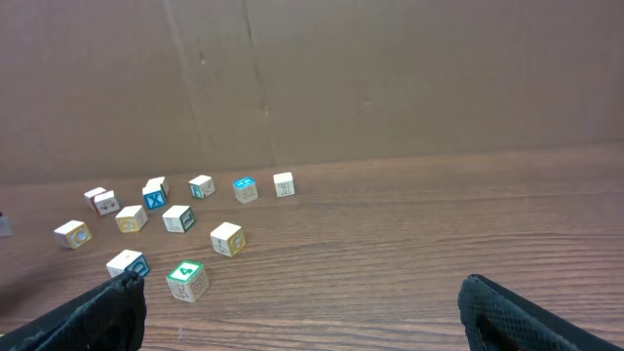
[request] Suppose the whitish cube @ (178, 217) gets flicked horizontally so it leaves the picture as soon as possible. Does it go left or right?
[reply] left
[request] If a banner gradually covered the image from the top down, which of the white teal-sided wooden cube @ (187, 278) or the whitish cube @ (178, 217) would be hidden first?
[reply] the whitish cube
